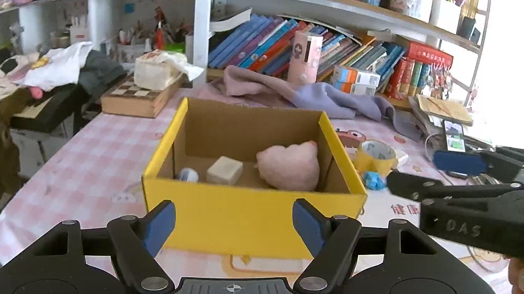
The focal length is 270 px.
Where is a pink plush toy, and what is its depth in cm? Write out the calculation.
Position in the image: (288, 166)
Edges: (258, 172), (319, 165)
Span in pixels = √((319 − 258)² + (172 − 165)²) = 61 px
Actual span ≈ 9.6 cm
Distance = focal length × actual span ÷ span in pixels = 270 × 9.6 ÷ 61 = 42.5 cm
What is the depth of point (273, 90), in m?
0.687
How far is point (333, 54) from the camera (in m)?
0.770
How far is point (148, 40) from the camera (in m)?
0.868
